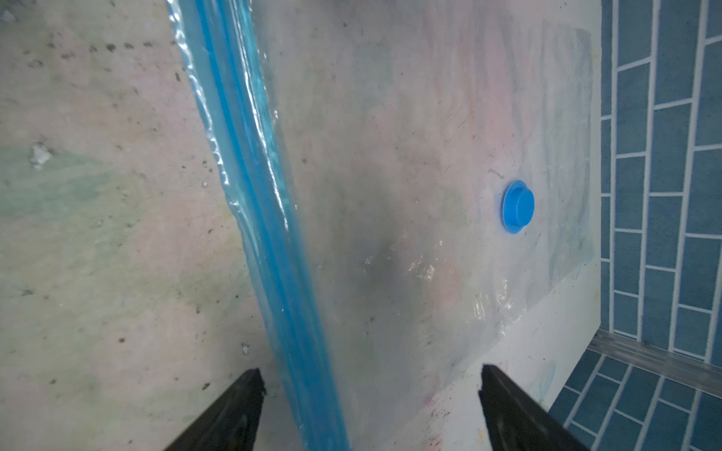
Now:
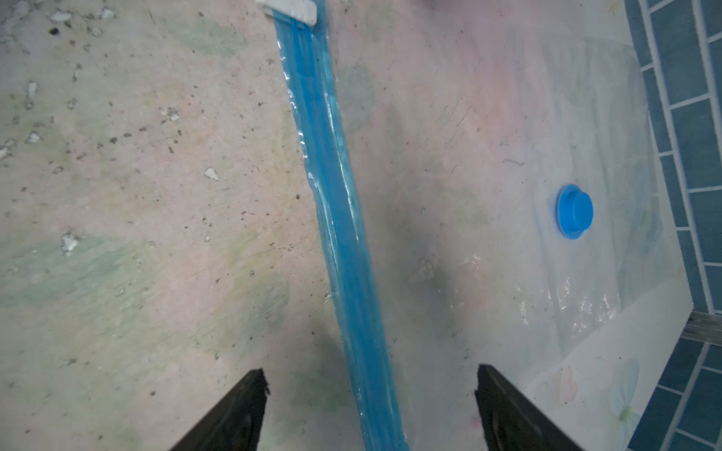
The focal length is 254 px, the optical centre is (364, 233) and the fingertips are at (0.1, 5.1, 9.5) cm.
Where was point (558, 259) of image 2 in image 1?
[498, 251]
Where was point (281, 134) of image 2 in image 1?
[297, 92]
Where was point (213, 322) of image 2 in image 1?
[199, 274]
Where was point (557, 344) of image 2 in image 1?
[492, 331]
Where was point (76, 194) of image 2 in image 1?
[55, 99]
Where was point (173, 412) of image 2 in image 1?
[143, 362]
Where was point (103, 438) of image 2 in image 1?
[56, 382]
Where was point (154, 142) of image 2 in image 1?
[159, 63]
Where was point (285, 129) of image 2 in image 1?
[302, 88]
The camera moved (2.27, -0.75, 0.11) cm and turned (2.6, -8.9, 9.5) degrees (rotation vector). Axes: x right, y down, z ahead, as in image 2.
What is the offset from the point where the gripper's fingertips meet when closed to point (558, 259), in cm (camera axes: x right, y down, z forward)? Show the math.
Same point in image 1: (498, 251)
Lens distortion: small, but non-square pixels can throw off triangulation
Estimated depth ~ 26.2 cm
Right of the camera ~ 20.0 cm
Down from the camera ~ 2.4 cm
Offset = (right, down, depth) - fingertips = (20.0, 2.4, 26.2) - (0.1, 5.1, 9.5) = (19.9, -2.7, 16.7) cm
If I closed now, would that point be between the fingertips? no
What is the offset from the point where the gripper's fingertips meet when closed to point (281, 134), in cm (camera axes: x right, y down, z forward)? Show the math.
Same point in image 1: (297, 92)
Lens distortion: small
Without the rotation = (297, 92) rotated by (-2.6, 8.9, -9.5) degrees = (319, 120)
Parallax in x = 319 - 281 = 38 px
Pixels from centre = 319 - 364 = -45 px
Depth = (focal length * move right - pixels from centre * move ahead) / parallax = (254 * 2.27 - (-45) * 0.11) / 38 = (576.58 - (-4.95)) / 38 = 581.53 / 38 = 15.3 cm
Right of the camera ~ -5.0 cm
Down from the camera ~ -5.6 cm
Offset = (right, down, depth) - fingertips = (-5.0, -5.6, 15.3) - (0.1, 5.1, 9.5) = (-5.1, -10.7, 5.8) cm
If I closed now, would that point be between the fingertips? no
